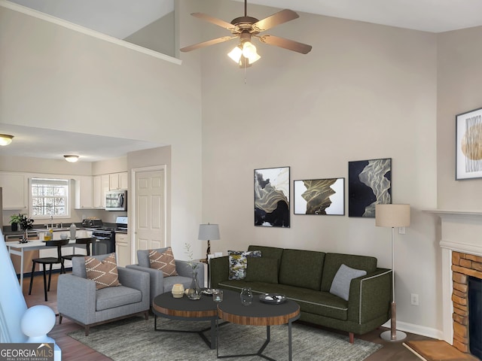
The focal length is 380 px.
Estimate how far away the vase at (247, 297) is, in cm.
374.8
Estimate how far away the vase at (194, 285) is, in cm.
414.8
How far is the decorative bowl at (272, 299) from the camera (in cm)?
385.4
